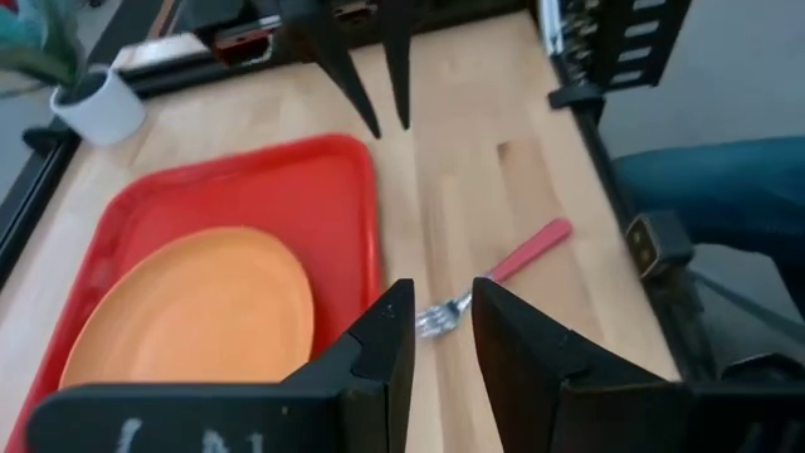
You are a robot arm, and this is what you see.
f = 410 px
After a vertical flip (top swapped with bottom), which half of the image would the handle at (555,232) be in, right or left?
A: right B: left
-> A: right
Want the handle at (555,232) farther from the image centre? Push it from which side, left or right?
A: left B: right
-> A: left
